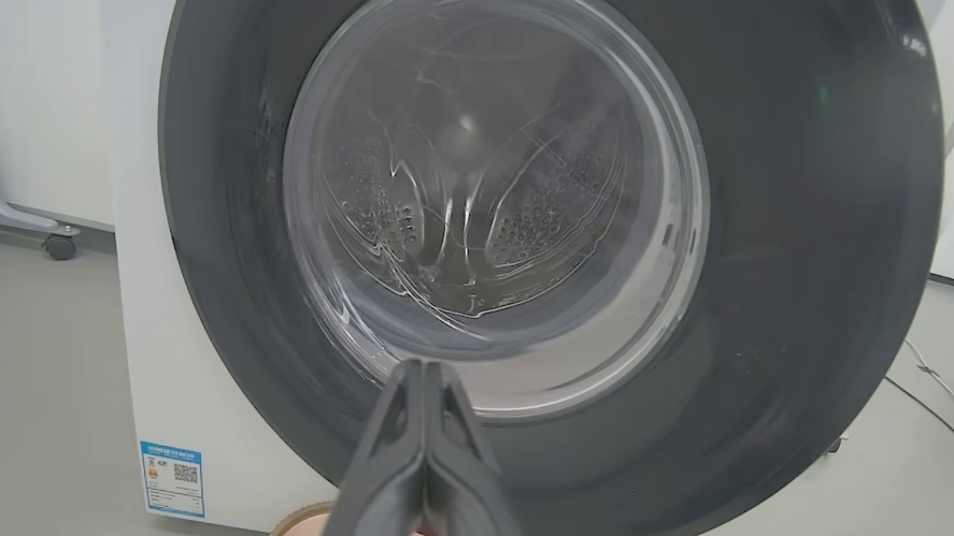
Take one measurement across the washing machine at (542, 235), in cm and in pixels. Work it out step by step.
Real span: about 51.5 cm
Opposite edges: (117, 235), (934, 235)
Span in the image = 934 - 117 = 817 px
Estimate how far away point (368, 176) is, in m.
0.44
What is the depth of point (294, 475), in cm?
54.3
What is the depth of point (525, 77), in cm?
38.9
